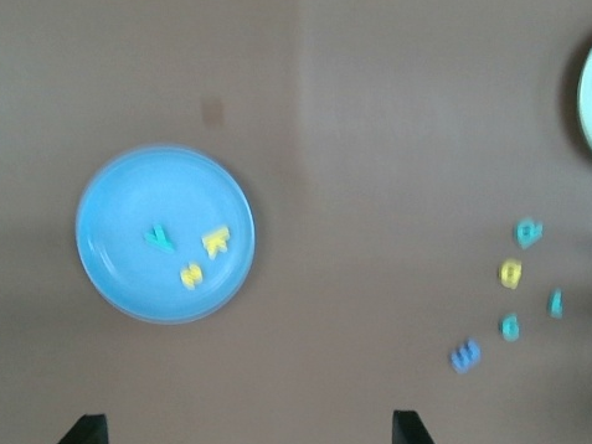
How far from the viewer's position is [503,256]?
24.36 inches

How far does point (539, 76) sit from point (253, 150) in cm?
36.0

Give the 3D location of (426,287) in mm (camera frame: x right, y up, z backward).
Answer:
(165, -83, -611)

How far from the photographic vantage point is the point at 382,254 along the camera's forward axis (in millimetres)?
599

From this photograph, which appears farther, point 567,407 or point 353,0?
point 567,407

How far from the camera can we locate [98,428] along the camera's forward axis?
0.455ft

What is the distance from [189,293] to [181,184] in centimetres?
12.9

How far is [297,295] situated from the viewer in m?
0.592

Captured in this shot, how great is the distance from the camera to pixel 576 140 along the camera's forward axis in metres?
0.613

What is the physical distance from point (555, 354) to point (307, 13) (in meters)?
0.541

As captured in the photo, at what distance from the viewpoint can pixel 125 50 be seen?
0.534m

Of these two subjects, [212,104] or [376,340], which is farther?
[376,340]

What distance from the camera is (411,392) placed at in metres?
0.626

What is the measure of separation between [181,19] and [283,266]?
305mm

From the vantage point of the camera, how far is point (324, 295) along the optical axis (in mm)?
596

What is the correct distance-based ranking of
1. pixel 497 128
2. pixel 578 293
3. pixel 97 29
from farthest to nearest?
pixel 578 293
pixel 497 128
pixel 97 29

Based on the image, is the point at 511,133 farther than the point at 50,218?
Yes

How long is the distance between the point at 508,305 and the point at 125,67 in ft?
1.811

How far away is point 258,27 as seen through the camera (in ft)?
1.802

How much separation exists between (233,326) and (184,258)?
0.344 feet

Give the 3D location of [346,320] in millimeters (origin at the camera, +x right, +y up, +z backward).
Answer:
(64, -124, -603)

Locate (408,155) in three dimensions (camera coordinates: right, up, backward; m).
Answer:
(0.136, 0.080, -0.589)

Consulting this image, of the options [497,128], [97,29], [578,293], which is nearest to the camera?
[97,29]
